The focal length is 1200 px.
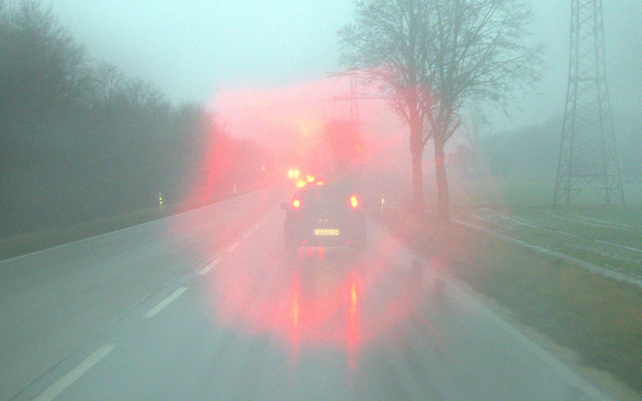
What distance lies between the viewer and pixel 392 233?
75.2 feet

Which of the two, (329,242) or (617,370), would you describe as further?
(329,242)

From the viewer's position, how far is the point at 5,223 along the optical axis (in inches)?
1551

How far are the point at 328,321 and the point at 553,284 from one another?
686 cm

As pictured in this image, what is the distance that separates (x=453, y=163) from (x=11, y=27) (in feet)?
56.1

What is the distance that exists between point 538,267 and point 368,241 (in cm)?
430

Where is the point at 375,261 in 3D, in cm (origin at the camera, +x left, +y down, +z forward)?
(-104, 116, 2295)

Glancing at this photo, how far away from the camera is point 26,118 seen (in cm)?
4520

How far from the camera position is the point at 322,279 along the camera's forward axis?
22.9 m

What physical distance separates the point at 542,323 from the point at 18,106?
35.0 meters

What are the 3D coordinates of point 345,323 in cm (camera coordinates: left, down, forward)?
(-47, 234, 2305)

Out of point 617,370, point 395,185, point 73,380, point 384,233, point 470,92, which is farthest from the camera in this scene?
point 395,185

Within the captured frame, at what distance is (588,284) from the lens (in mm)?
15531

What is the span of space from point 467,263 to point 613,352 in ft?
38.8

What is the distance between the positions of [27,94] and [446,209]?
52.9 ft

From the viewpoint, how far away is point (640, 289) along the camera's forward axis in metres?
15.4

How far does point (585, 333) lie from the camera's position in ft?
39.3

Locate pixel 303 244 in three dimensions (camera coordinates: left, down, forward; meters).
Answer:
(0.34, 0.85, 22.98)

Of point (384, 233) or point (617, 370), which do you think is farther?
point (384, 233)

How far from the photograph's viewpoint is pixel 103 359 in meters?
10.1

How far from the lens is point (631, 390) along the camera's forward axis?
9.17m

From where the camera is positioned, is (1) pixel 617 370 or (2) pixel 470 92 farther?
(2) pixel 470 92

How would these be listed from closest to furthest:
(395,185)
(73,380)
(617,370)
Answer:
(73,380) → (617,370) → (395,185)
